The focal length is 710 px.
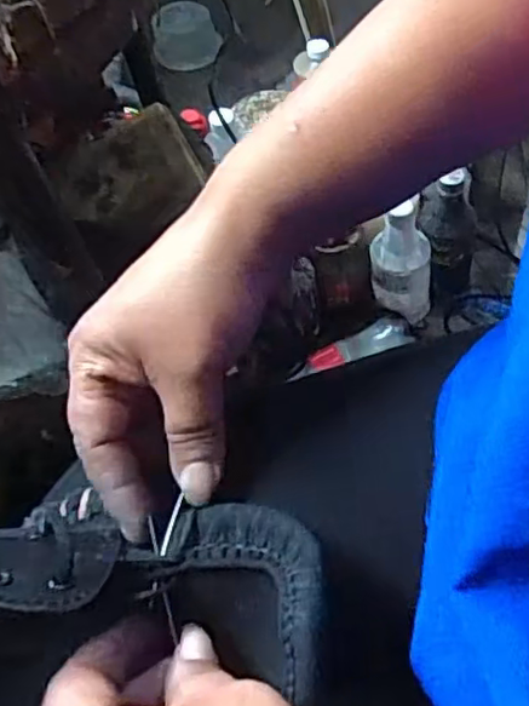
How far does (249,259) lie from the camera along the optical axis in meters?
0.288

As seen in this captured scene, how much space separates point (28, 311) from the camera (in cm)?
50.2

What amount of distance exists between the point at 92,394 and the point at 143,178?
1.055 feet

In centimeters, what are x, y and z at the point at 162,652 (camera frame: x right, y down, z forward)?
(-3.2, 10.4, 28.9)

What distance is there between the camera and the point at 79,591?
0.267 m

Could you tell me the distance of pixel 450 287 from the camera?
842mm

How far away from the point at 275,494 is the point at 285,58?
39.58 inches

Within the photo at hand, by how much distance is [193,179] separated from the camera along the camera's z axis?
58.0 cm

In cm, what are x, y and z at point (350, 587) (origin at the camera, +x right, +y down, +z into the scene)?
(3.8, 9.1, 30.3)

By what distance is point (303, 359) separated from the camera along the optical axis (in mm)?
812

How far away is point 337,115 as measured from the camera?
27.6cm

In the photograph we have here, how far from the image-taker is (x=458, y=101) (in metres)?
0.278

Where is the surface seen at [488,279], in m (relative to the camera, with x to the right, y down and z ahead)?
(0.295, -0.099, 0.880)

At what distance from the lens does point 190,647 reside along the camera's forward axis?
28.8cm
